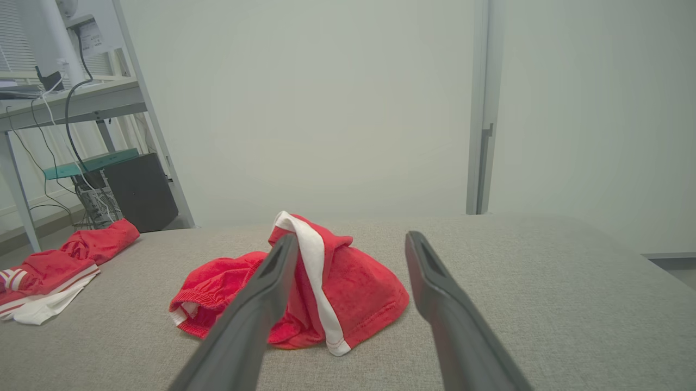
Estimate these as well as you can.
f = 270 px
(1) How far back from the lens is the spot at (143, 205)?
Solution: 161.3 cm
(2) How far back from the lens is the spot at (50, 296)?
Solution: 37.2 cm
(3) How far back from the lens is the spot at (336, 297)?
Solution: 23.7 cm
(4) How far back from the lens is the spot at (631, 38)?
Solution: 58.2 cm
(5) How far back from the lens is the spot at (257, 89)?
Solution: 76.9 cm
(6) How far back from the lens is the spot at (232, 161)?
Solution: 87.2 cm
(7) Give the depth of the spot at (137, 23) relative to the camera.
Solution: 74.2 cm
